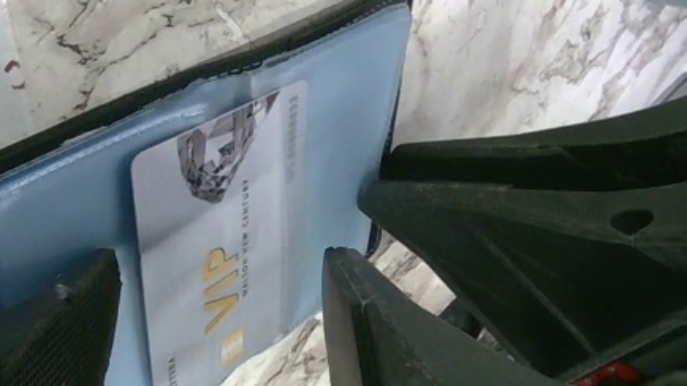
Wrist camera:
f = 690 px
(1) Would you say the card at (214, 176) is less than 0.01 metres from the gripper's fingertips?
Solution: No
